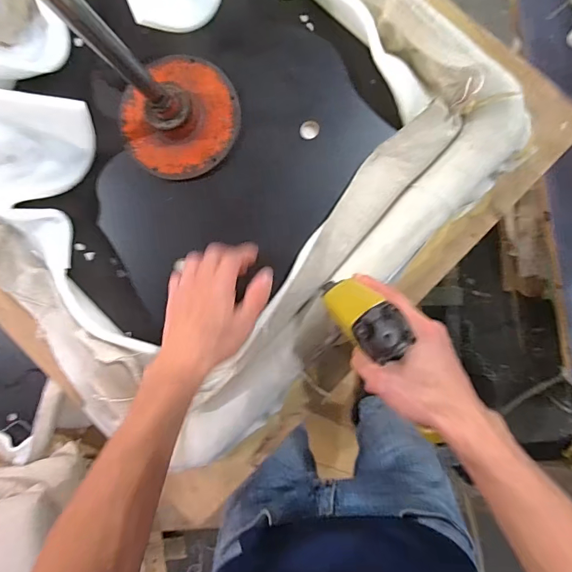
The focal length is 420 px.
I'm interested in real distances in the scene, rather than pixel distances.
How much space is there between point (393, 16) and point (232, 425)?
0.471 metres

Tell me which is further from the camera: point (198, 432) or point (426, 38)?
point (198, 432)

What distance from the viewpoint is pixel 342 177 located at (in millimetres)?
480

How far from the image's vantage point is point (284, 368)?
1.556 ft

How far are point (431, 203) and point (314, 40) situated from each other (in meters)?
0.227

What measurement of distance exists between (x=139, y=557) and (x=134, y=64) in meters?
0.406

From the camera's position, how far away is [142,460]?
350 millimetres

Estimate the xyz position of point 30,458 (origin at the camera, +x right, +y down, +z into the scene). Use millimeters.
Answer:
(-743, 492, 1208)

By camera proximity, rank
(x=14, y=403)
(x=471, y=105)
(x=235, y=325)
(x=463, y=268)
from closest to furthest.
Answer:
(x=235, y=325) < (x=471, y=105) < (x=14, y=403) < (x=463, y=268)

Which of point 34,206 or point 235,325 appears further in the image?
point 34,206

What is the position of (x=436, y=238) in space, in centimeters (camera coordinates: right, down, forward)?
(16.9, -5.7, 49.1)

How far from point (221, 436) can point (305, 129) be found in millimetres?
363

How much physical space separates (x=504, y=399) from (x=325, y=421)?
70.8 cm

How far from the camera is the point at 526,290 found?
1.456 meters

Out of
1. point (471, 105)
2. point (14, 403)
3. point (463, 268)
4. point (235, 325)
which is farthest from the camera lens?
point (463, 268)

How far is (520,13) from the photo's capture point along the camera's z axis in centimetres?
80.4

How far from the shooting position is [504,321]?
1535 millimetres

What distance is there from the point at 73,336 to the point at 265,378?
0.227m

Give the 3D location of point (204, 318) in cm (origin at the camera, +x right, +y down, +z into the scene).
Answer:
(-7.7, 2.9, 38.7)

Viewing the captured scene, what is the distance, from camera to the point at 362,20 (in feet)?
1.390

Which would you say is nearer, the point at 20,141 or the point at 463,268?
the point at 20,141

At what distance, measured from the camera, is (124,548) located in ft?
1.082

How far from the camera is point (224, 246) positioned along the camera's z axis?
433 millimetres
